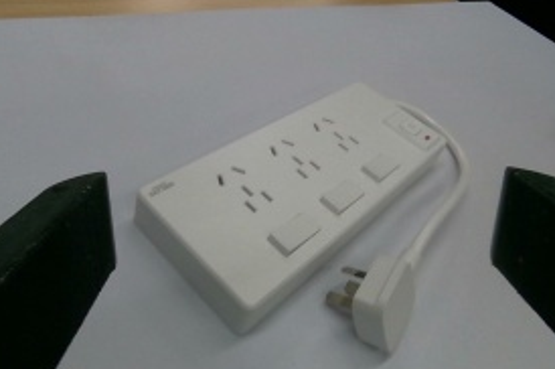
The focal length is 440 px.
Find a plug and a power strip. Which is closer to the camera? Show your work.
Plug: at (377, 297), depth ≈ 20.2 cm
Power strip: at (252, 213), depth ≈ 23.1 cm
Depths: 20.2 < 23.1
Closer: plug
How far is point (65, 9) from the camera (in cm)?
41.0
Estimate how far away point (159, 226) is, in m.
0.221
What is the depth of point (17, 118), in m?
0.277
